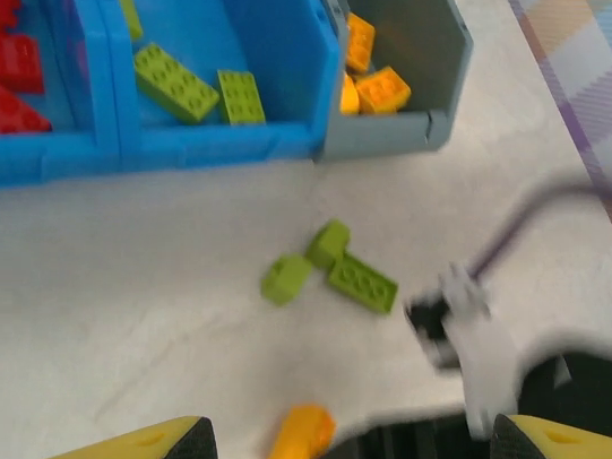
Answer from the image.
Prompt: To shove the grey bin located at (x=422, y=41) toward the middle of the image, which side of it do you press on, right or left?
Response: right

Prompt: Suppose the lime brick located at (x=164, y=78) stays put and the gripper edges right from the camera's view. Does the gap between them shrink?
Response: no

